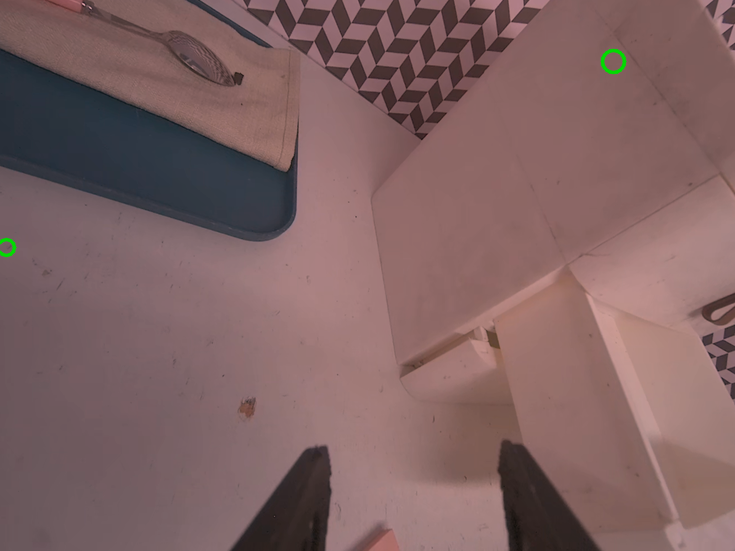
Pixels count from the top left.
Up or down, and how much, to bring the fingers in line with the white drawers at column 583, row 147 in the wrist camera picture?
up by 3.8 cm
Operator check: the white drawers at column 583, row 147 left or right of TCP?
right
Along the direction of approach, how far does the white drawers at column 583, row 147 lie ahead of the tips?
approximately 15.6 cm
